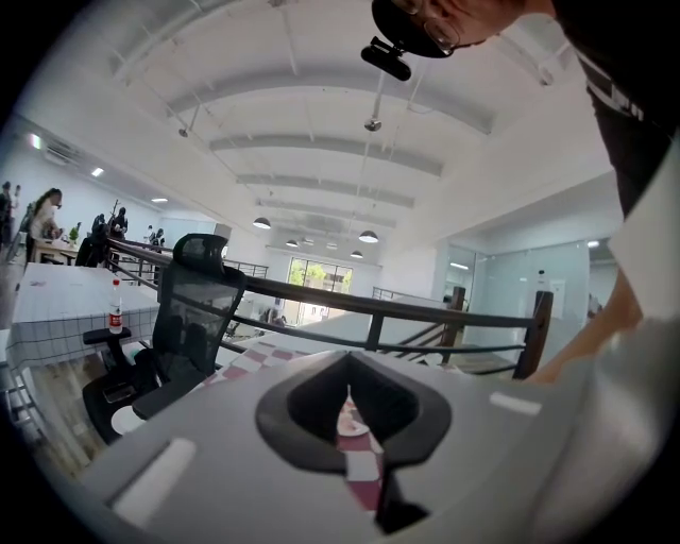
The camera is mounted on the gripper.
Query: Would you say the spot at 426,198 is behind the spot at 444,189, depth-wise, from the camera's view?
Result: Yes.
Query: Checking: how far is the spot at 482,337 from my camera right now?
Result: 9 ft.
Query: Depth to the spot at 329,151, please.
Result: 9 ft.
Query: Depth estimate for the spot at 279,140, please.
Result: 9 ft.
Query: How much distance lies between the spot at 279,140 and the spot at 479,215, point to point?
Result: 13 ft.
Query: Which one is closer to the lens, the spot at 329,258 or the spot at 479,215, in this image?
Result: The spot at 479,215.
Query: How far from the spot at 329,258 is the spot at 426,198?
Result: 13 ft.
